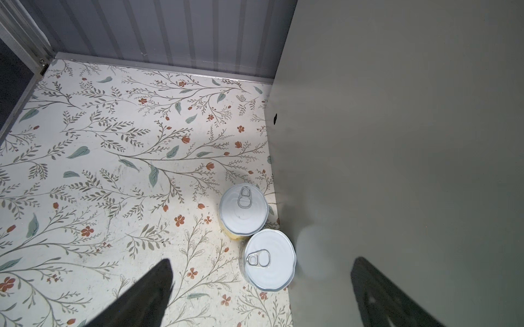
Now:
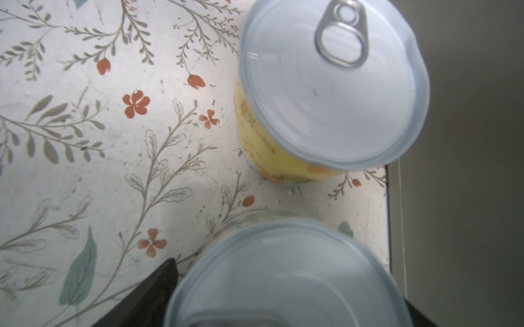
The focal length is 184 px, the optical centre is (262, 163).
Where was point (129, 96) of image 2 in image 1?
[176, 217]
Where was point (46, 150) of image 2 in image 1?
[149, 245]
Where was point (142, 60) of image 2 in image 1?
[180, 202]
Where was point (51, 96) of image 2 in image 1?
[148, 224]
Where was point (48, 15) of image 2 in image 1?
[143, 192]
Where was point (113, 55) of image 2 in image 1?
[168, 202]
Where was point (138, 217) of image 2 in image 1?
[186, 264]
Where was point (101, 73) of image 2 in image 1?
[165, 211]
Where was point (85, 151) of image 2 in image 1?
[163, 243]
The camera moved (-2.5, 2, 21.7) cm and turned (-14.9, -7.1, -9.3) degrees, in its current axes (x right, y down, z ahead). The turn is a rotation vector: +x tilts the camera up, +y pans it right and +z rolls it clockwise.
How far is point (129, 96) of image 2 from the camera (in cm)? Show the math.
Match in image 1: (176, 217)
Lens distortion: small
With the camera's turn undone = (176, 217) rotated by (14.9, 7.1, 9.3) degrees = (201, 155)
Shift in x = 201 − 129 = 72 px
Pixels from centre = 201 − 262 = -61 px
Depth = (focal length × move right − pixels from centre × move ahead) / shift = (184 × (-2.5) − (-61) × 21.7) / 72 = (-460 − (-1323.7)) / 72 = 863.7 / 72 = 12.0 cm
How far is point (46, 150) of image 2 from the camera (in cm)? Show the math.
Match in image 1: (149, 245)
Lens distortion: small
With the camera's turn undone = (149, 245) rotated by (14.9, 7.1, 9.3) degrees = (178, 175)
Shift in x = 178 − 46 = 132 px
Pixels from centre = 178 − 262 = -84 px
Depth = (focal length × move right − pixels from centre × move ahead) / shift = (184 × (-2.5) − (-84) × 21.7) / 132 = (-460 − (-1822.8)) / 132 = 1362.8 / 132 = 10.3 cm
